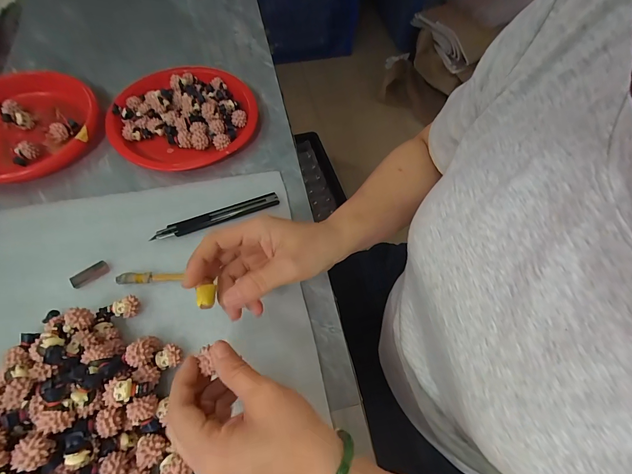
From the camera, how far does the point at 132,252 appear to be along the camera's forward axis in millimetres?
339

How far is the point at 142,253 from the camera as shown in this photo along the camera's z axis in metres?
0.339

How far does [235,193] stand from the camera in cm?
37.4

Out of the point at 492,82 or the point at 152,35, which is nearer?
the point at 492,82

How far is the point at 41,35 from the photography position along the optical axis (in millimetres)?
503

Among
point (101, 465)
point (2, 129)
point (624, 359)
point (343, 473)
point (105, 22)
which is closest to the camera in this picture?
point (624, 359)

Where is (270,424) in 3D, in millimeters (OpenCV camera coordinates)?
(-27, 110, 190)

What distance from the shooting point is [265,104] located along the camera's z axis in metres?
0.457

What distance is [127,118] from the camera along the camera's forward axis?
1.334 ft

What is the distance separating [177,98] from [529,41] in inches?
14.78

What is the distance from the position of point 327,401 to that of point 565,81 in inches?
11.29

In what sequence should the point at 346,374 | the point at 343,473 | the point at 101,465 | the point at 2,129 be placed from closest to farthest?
the point at 343,473 → the point at 101,465 → the point at 346,374 → the point at 2,129

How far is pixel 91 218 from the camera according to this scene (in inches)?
13.81

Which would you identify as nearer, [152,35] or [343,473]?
[343,473]

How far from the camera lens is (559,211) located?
0.177m

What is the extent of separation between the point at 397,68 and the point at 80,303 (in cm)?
177.6

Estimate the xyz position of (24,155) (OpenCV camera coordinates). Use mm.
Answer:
(-341, -95, 381)

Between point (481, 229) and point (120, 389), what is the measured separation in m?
0.285

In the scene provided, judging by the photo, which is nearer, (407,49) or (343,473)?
(343,473)

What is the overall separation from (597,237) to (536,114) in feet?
0.276

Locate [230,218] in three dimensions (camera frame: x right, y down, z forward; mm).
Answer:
(-95, -20, 360)

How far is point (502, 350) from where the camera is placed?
0.203 meters
